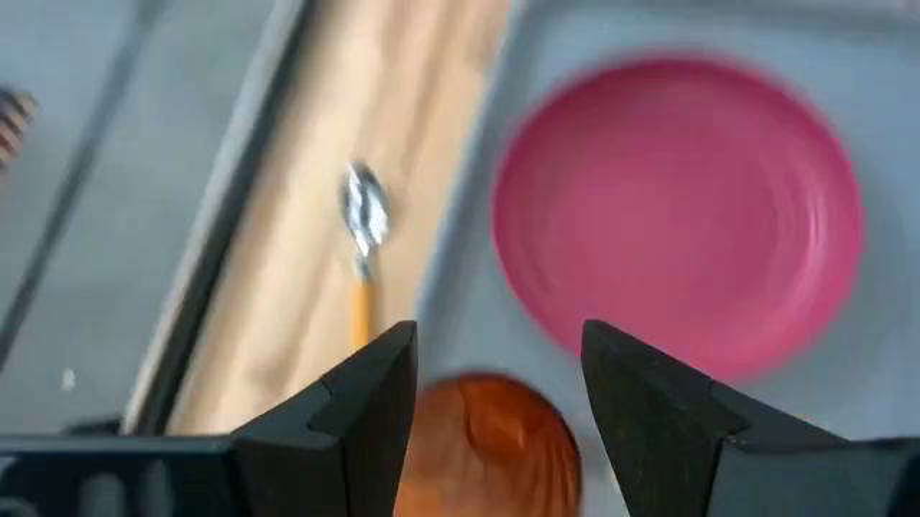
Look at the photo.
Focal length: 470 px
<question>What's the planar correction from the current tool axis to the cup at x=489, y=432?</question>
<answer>right 0.9 cm; down 18.6 cm</answer>
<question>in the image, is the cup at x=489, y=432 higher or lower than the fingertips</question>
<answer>lower</answer>
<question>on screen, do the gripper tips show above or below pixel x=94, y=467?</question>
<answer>above</answer>
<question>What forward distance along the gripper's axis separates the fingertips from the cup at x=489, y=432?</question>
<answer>18.9 cm</answer>
